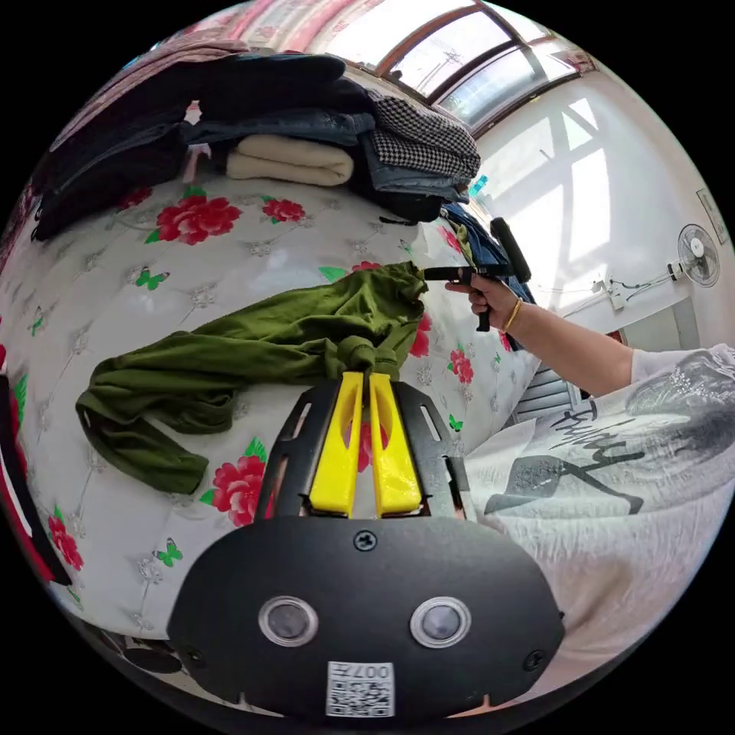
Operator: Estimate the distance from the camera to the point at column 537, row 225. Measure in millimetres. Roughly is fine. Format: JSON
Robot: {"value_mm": 1083}
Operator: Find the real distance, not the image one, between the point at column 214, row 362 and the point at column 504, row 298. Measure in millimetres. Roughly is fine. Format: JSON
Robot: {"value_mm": 411}
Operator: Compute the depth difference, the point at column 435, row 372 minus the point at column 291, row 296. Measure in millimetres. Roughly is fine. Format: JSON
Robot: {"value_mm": 113}
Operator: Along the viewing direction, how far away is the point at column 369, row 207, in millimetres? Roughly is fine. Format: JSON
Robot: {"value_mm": 412}
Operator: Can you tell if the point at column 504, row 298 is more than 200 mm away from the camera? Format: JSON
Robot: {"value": true}
